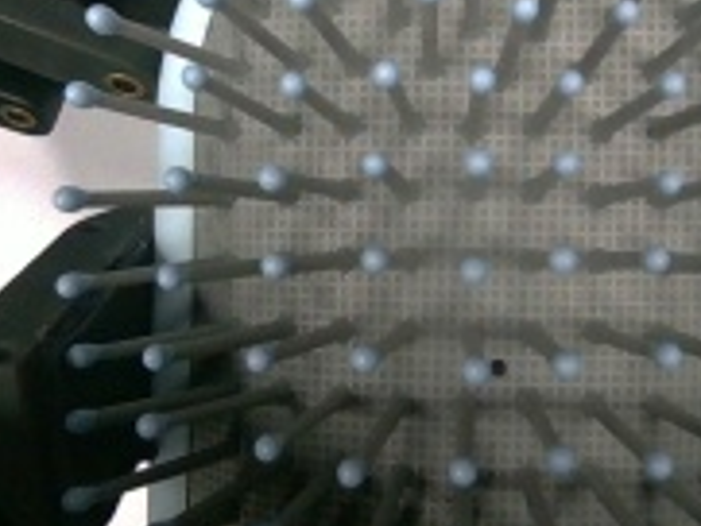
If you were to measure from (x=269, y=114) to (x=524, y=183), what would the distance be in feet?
0.084

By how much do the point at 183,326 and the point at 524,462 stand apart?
0.116 ft

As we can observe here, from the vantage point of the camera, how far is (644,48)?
0.255 feet

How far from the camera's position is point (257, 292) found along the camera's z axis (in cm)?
8.3

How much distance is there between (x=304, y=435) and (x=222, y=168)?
28 millimetres

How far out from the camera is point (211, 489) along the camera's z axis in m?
0.087

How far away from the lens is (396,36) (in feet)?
0.260

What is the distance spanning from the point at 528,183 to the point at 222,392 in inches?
1.40

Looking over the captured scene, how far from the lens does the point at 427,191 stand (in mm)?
79

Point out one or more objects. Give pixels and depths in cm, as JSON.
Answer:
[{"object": "pale blue paddle hairbrush", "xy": [474, 249], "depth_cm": 7.9}]

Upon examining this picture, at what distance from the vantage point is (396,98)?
7.8cm

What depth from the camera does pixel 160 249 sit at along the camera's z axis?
8.5 centimetres

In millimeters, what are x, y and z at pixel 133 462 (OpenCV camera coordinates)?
(-20, 19, 82)

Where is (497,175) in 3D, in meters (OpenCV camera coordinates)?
(0.014, -0.008, 0.079)

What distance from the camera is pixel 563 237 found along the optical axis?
3.10 inches
